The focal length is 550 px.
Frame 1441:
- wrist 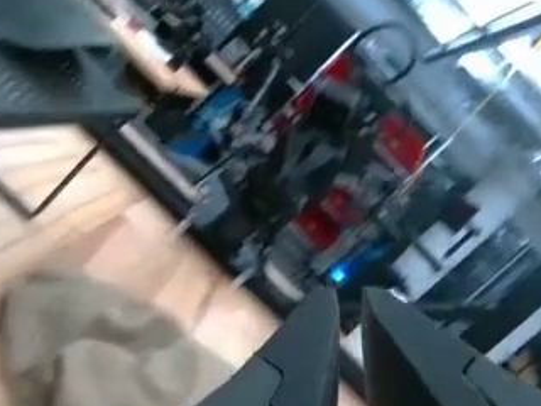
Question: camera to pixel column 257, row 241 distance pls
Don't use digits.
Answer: Seventy-eight centimetres

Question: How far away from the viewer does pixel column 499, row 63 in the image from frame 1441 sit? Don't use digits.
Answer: Four hundred twenty-five centimetres

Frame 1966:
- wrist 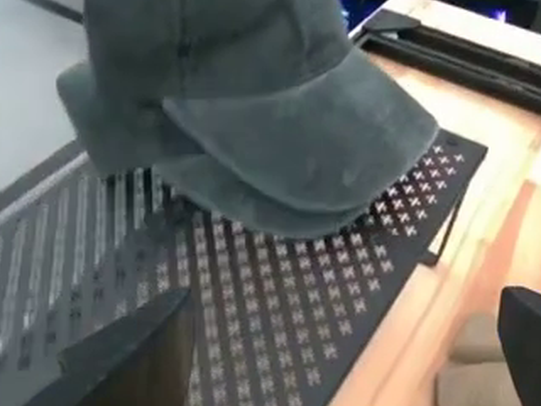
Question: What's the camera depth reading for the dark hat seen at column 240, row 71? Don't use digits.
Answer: Thirty-one centimetres

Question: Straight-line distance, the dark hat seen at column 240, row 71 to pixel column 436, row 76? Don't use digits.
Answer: Forty-four centimetres

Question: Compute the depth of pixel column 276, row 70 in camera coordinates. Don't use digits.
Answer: Thirty-one centimetres

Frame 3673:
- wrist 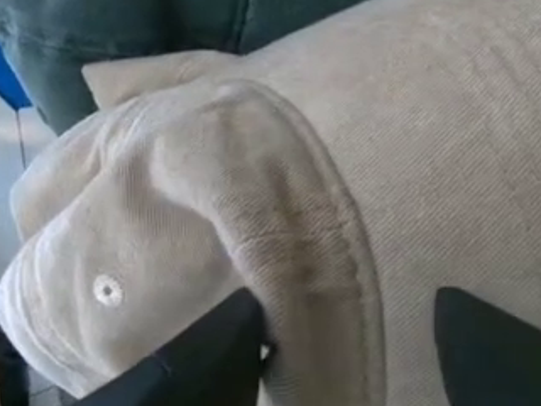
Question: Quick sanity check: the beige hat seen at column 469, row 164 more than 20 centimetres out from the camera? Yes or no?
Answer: No

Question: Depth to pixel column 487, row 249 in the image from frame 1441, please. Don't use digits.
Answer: Four hundred thirty-three centimetres

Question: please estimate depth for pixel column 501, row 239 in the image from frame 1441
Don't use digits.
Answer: Four hundred thirty centimetres

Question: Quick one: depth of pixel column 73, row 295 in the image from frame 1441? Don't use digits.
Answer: Thirty-nine centimetres

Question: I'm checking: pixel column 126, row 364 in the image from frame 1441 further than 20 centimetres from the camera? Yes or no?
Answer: Yes

